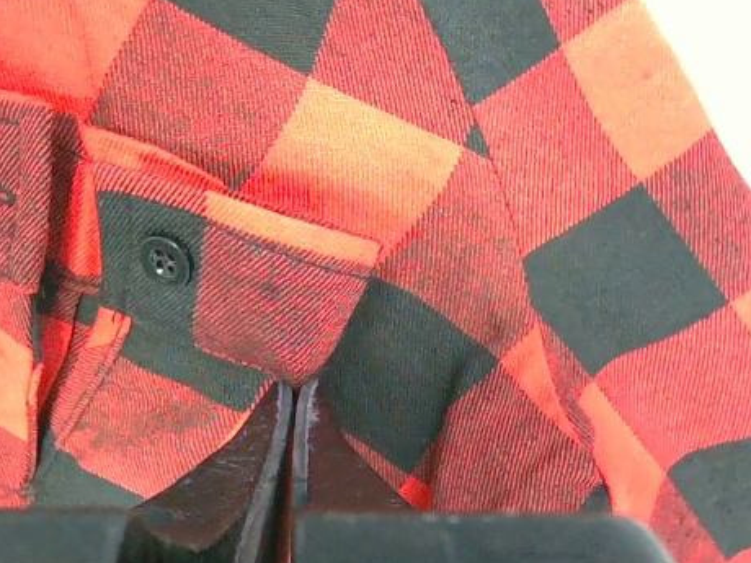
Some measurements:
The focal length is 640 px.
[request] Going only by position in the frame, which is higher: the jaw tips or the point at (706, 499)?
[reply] the jaw tips
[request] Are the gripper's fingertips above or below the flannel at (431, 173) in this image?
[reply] below
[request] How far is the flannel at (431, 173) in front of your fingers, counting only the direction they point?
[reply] 4.1 cm
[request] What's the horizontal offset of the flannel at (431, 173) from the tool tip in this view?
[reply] right 3.1 cm
